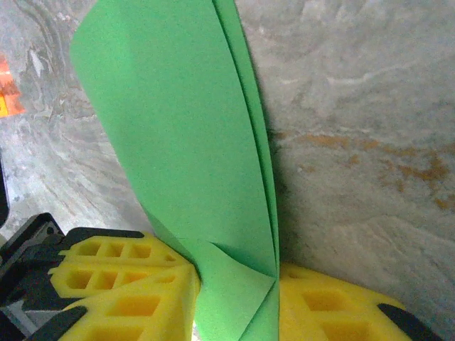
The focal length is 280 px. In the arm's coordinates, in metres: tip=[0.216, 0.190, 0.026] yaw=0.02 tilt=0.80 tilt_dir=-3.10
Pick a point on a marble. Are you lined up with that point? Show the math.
Marble: pixel (356, 74)
Where the gripper would land, going straight down: (246, 264)
Gap right in the picture ~ 0.025 m
Gap up in the picture ~ 0.066 m
Picture right, in the arm's axes = (cos(yaw), sin(yaw)) = (cos(0.02), sin(0.02)) = (1.000, 0.020)
Picture up, in the arm's axes = (-sin(yaw), cos(yaw)) = (-0.020, 1.000)
Move = gap right * picture right + gap up * picture up = 0.025 * (1.000, 0.020) + 0.066 * (-0.020, 1.000) = (0.024, 0.067) m
Target = tip + move = (0.216, 0.190) + (0.024, 0.067) = (0.240, 0.257) m
Length of the move = sqrt(0.024**2 + 0.067**2) = 0.071 m
Lined up (within 0.02 m)? 0.071 >= 0.02, so no
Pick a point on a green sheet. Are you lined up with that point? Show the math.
Green sheet: pixel (155, 67)
Where the gripper would land, going straight down: (246, 264)
Gap right in the picture ~ -0.043 m
Gap up in the picture ~ 0.063 m
Picture right, in the arm's axes = (cos(yaw), sin(yaw)) = (cos(0.02), sin(0.02)) = (1.000, 0.020)
Picture up, in the arm's axes = (-sin(yaw), cos(yaw)) = (-0.020, 1.000)
Move = gap right * picture right + gap up * picture up = -0.043 * (1.000, 0.020) + 0.063 * (-0.020, 1.000) = (-0.044, 0.062) m
Target = tip + move = (0.216, 0.190) + (-0.044, 0.062) = (0.172, 0.252) m
Length of the move = sqrt((-0.044)**2 + 0.062**2) = 0.076 m
Lined up (within 0.02 m)? 0.076 >= 0.02, so no
